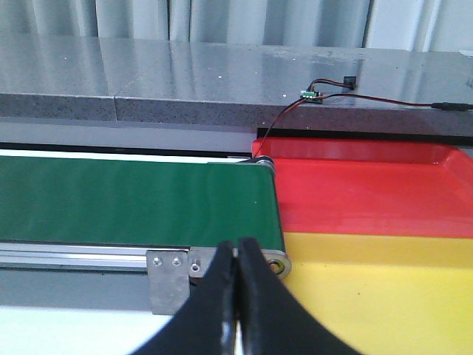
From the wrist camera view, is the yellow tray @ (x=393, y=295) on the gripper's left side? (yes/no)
no
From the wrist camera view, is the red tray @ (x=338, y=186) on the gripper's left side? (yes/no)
no
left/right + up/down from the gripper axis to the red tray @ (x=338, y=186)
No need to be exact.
right 6 in; down 5 in
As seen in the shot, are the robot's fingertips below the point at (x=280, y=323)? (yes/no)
no
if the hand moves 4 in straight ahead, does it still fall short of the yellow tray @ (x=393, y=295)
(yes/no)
yes
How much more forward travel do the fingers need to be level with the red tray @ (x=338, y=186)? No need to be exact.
about 15 in
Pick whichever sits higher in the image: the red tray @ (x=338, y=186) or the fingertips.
the red tray @ (x=338, y=186)
